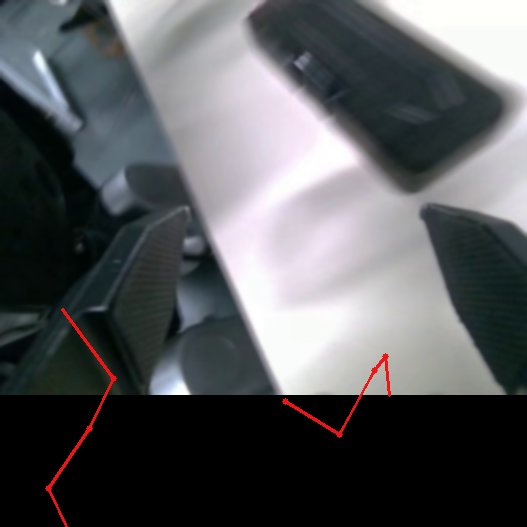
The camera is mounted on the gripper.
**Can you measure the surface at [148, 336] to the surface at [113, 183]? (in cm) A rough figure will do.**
46

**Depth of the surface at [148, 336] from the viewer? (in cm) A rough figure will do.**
7

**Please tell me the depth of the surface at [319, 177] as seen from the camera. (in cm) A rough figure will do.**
21

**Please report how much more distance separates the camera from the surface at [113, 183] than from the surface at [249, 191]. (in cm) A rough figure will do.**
26

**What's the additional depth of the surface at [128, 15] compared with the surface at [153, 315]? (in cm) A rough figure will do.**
29

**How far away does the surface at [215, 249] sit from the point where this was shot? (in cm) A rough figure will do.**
21

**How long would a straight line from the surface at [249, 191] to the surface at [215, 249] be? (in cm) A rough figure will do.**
5

